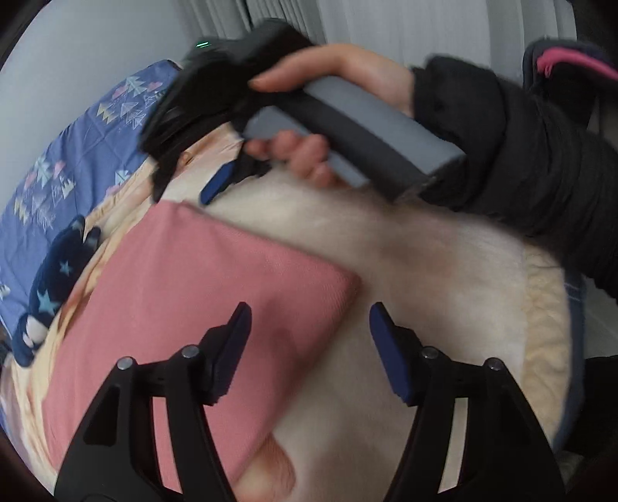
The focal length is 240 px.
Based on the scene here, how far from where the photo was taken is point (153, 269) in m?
0.192

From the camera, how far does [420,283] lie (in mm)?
133

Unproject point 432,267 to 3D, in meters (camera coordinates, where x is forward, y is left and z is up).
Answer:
(0.137, -0.079, -0.015)

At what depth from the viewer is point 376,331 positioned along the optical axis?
0.102 m

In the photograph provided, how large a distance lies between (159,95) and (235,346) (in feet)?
4.016

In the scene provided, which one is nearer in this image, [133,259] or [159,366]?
[159,366]

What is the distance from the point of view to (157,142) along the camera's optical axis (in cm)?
12.5

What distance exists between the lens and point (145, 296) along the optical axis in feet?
0.577

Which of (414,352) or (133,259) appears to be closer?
(414,352)

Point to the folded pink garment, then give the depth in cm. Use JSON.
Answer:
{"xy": [186, 294], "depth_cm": 16.1}

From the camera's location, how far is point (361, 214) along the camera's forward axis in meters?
0.174

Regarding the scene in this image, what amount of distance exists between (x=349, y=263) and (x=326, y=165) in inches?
2.63

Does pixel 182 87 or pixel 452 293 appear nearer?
pixel 182 87

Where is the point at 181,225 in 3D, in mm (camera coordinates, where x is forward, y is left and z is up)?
(207, 123, 19)

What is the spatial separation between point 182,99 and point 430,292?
18.5 cm

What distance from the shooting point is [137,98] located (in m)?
0.728

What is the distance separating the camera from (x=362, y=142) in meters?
0.096

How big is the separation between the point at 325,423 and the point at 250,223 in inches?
6.21
